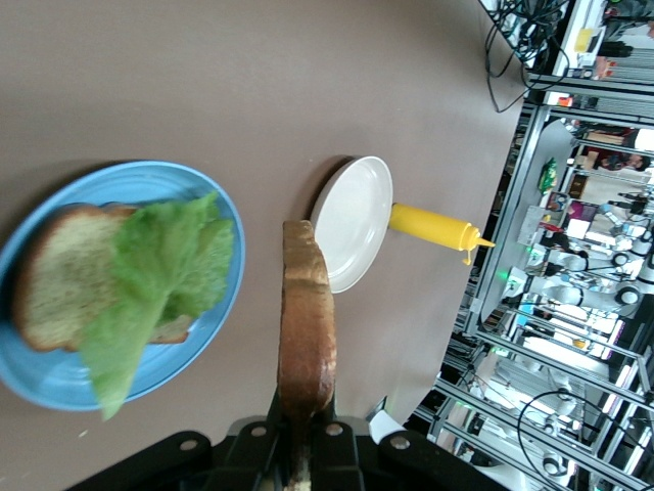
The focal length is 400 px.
[request] Say the depth of the point at (x=134, y=90). Give it in cm.
[reply] 27.8 centimeters
[request] Give me the direct distance from the plate seen at (x=60, y=385) to the brown bread slice seen at (x=56, y=275). Give it in cm.
[reply] 9.1 centimeters
[request] What is the depth value of the brown bread slice seen at (x=56, y=275) (cm)?
[reply] 25.2 centimeters
[request] I'd like the distance from the camera to the plate seen at (x=60, y=385). Give it in cm.
[reply] 28.6 centimeters
[request] Please give distance of the point at (x=265, y=326) from the point at (x=313, y=56). Give it in cm.
[reply] 31.9 centimeters
